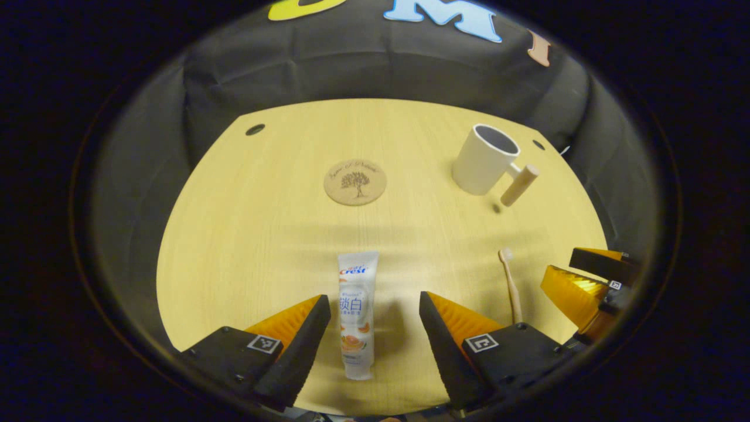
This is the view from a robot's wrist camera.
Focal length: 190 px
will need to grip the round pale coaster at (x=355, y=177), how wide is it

Approximately 10.1 centimetres.

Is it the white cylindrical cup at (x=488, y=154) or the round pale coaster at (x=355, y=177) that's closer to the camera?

The white cylindrical cup.

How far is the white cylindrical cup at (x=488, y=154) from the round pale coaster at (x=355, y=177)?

Approximately 21.3 centimetres.

